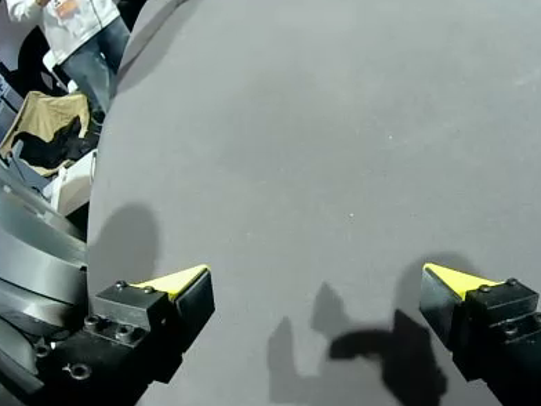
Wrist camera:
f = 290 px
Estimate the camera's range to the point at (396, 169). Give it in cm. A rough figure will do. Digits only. 25
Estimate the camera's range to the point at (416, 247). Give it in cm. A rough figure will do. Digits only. 21
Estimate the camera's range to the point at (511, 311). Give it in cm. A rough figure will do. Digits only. 6
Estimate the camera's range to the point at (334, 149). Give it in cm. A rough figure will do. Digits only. 28
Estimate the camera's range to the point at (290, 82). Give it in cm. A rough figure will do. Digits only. 34
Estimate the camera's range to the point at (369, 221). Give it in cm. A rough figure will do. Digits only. 24
